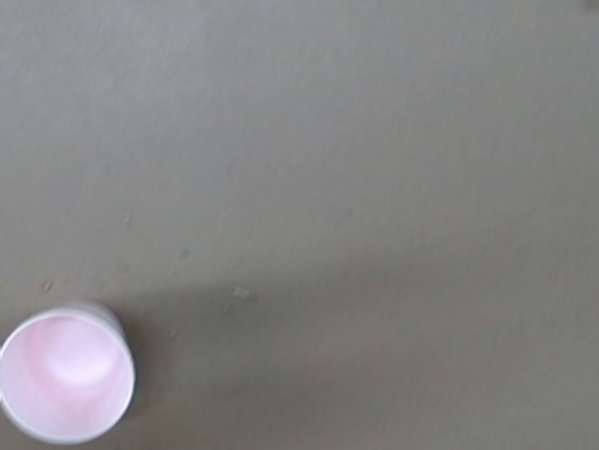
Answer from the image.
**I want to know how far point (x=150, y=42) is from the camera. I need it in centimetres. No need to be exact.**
50 cm

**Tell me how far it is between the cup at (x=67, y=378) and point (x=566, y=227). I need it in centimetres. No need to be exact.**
34 cm

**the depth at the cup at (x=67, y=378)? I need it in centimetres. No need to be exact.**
50 cm

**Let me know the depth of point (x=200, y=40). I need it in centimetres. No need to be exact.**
50 cm

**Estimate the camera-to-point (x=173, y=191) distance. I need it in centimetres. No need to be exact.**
51 cm

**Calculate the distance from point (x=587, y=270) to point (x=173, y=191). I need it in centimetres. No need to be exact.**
28 cm

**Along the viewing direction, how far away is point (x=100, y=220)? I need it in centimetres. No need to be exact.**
50 cm

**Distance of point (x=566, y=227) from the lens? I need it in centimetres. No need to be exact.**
55 cm

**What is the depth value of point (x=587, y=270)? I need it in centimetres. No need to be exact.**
56 cm

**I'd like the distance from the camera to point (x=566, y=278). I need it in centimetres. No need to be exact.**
56 cm

